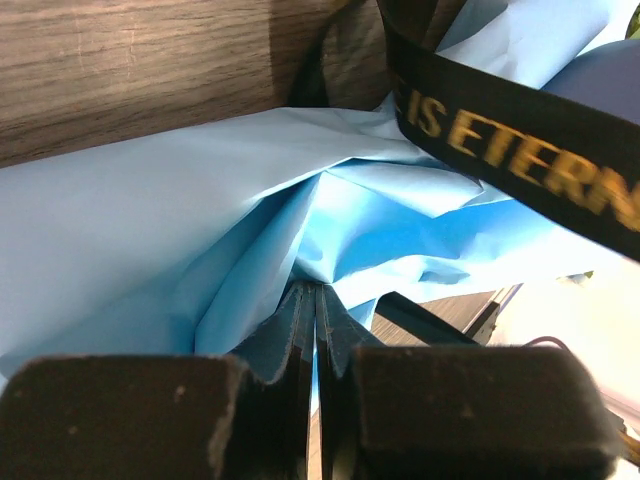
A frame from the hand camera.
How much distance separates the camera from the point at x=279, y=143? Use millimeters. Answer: The point at x=279, y=143 sits about 112 millimeters away.
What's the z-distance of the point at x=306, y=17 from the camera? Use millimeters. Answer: 129 millimeters.
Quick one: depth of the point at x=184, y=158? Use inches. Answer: Somewhere near 4 inches.
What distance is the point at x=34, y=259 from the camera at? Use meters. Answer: About 0.09 meters from the camera.
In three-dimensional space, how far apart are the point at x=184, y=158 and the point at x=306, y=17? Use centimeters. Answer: Just about 7 centimeters.
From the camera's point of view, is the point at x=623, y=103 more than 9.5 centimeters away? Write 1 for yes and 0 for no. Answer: 1
